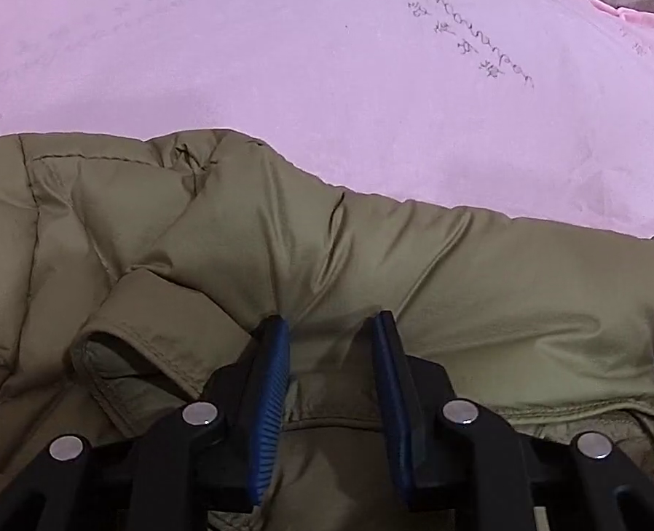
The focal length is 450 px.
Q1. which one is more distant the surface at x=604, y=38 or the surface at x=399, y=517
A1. Looking at the surface at x=604, y=38 and the surface at x=399, y=517, the one further back is the surface at x=604, y=38.

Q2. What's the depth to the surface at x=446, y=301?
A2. From the viewpoint of this photo, the surface at x=446, y=301 is 11.9 centimeters away.

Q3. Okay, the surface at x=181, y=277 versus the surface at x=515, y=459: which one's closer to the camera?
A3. Between the surface at x=181, y=277 and the surface at x=515, y=459, the one that comes first in depth is the surface at x=515, y=459.

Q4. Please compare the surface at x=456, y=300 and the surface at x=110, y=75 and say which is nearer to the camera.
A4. Of the surface at x=456, y=300 and the surface at x=110, y=75, the shallower in depth is the surface at x=456, y=300.

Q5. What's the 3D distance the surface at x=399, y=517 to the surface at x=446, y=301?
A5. The direct distance between the surface at x=399, y=517 and the surface at x=446, y=301 works out to 5.8 centimeters.

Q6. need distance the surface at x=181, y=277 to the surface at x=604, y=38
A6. As the crow flies, the surface at x=181, y=277 to the surface at x=604, y=38 is 32.3 centimeters.

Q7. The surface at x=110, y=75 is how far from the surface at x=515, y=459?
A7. The estimated distance from the surface at x=110, y=75 to the surface at x=515, y=459 is 20.2 centimeters.

